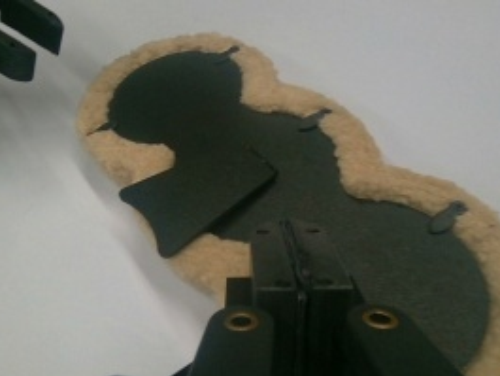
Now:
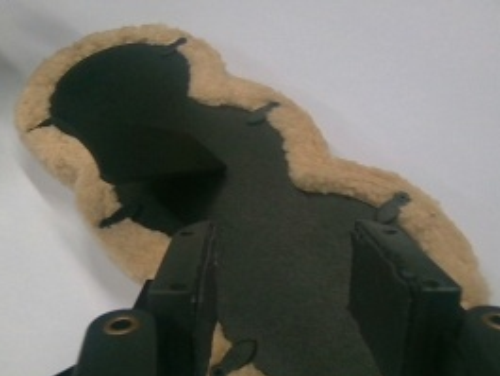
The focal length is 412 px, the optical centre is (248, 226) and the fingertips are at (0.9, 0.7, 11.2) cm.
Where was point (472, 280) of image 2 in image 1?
out of view
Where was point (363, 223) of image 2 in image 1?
[416, 232]
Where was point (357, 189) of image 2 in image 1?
[411, 197]
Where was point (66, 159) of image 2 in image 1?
[123, 162]
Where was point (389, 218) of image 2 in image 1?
[444, 227]
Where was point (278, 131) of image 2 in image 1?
[330, 137]
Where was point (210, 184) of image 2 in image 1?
[262, 189]
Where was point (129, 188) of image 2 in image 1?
[183, 190]
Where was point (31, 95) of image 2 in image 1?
[91, 100]
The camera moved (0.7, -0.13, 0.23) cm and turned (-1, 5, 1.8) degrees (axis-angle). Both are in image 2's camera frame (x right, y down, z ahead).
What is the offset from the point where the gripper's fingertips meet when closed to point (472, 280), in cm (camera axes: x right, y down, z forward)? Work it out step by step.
In image 1: out of view, so can't triangulate
Depth ≈ 16.4 cm
Right of the camera = (x − centre x) × depth / focal length = (472 − 248) × 16.4 / 412 = 8.9 cm
Down from the camera = (y − centre y) × depth / focal length = (280 − 226) × 16.4 / 412 = 2.1 cm
Offset = (right, down, depth) − fingertips = (8.9, 2.1, 16.4) − (0.9, 0.7, 11.2) = (8.0, 1.4, 5.2) cm
Would closing now pinch that exact spot? no
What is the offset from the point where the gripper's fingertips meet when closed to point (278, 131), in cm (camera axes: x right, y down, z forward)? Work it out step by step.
In image 1: (330, 137)
Lens distortion: small
With the camera's turn undone = (330, 137) rotated by (1, -5, -1.8) degrees = (291, 129)
Disparity in x = 291 − 278 = 13 px
Pixels from centre = 291 − 248 = 43 px
Depth = (focal length × move right − pixels from centre × move ahead) / disparity = (412 × 0.7 − 43 × 0.23) / 13 = (288.4 − 9.89) / 13 = 278.51 / 13 = 21.4 cm
Right of the camera = (x − centre x) × depth / focal length = (278 − 248) × 21.4 / 412 = 1.6 cm
Down from the camera = (y − centre y) × depth / focal length = (131 − 226) × 21.4 / 412 = -4.9 cm
Offset = (right, down, depth) − fingertips = (1.6, -4.9, 21.4) − (0.9, 0.7, 11.2) = (0.7, -5.6, 10.2) cm
Would closing now pinch that exact spot? no
